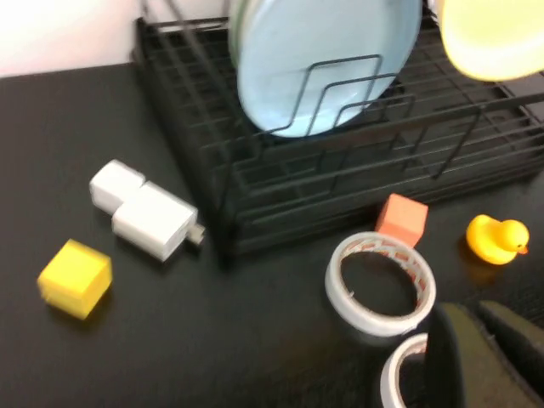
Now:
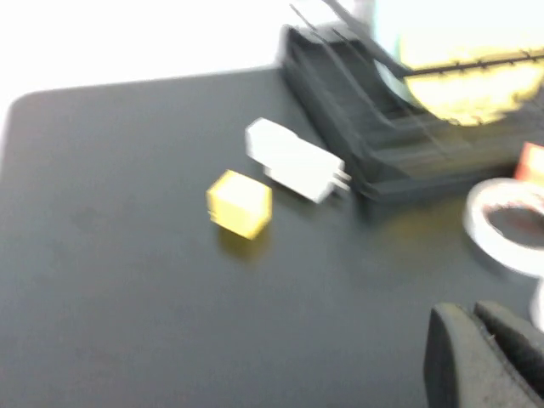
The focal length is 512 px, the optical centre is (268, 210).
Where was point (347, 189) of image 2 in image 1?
[204, 239]
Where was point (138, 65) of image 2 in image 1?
out of view
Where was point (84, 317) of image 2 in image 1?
out of view
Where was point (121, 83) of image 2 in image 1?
out of view
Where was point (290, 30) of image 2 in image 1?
[138, 21]
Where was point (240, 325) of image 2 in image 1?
out of view
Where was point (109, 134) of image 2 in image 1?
out of view
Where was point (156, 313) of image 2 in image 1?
out of view
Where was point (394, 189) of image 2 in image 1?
[251, 242]
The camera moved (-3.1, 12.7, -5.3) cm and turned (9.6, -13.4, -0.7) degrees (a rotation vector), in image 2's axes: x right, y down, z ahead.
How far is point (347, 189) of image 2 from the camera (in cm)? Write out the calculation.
Match in image 1: (204, 239)
Lens distortion: small
Corrected for the turn = (204, 239) rotated by (-9.6, 13.4, 0.7) degrees = (324, 327)
Parallax in y = 327 - 189 = 138 px
Pixels from centre = 327 - 210 = 117 px
Depth = (focal length × move down - pixels from centre × move ahead) / parallax = (512 × 12.7 - 117 × (-5.3)) / 138 = (6502.4 - (-620.1)) / 138 = 7122.5 / 138 = 51.6 cm
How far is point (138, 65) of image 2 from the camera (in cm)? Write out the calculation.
Match in image 1: out of view, so can't triangulate
Depth ≈ 67.3 cm
